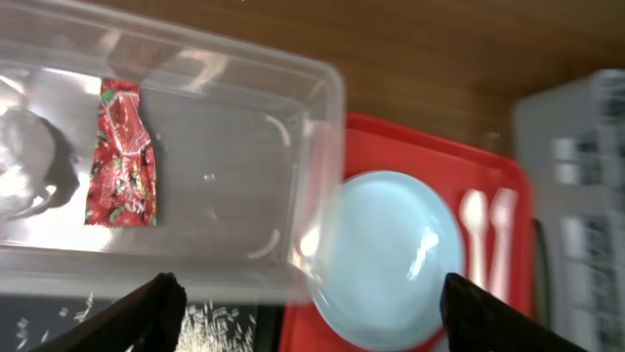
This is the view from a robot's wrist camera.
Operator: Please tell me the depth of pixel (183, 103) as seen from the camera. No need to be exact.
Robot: About 12 inches.
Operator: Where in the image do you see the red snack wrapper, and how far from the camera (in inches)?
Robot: (123, 155), 11 inches
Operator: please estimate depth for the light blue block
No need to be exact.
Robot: Can't see any light blue block.
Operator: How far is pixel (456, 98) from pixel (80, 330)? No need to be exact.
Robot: About 17 inches.
